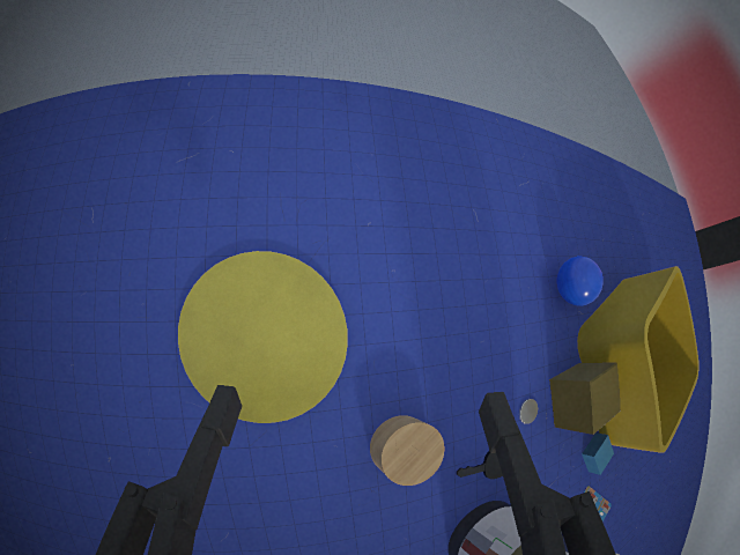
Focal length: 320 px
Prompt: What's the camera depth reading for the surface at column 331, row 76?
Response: 135.2cm

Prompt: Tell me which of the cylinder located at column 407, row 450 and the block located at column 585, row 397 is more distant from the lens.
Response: the block

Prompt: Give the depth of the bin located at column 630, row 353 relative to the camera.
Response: 19.9cm

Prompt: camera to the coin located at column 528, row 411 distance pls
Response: 22.1cm

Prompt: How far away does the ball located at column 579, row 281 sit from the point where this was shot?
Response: 22.2cm

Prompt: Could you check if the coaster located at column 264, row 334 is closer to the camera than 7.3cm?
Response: no

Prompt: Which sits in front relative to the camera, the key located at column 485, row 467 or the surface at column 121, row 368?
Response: the surface at column 121, row 368

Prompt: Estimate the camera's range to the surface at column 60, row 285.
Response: 14.0cm

